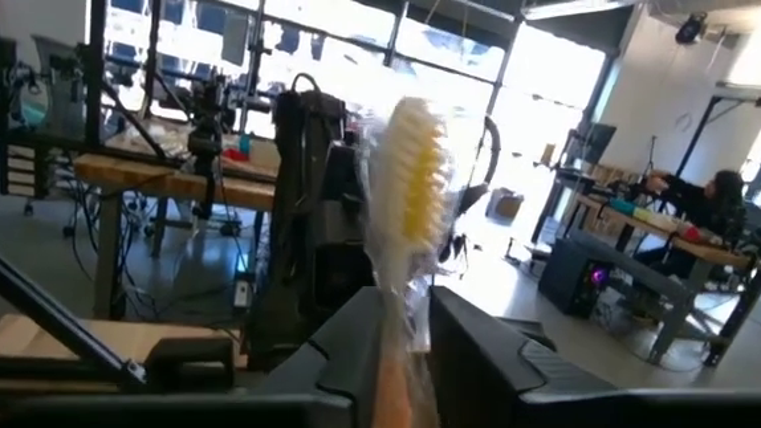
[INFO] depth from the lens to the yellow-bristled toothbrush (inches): 3.9
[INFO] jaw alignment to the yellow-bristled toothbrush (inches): 0.1 left; 1.0 up
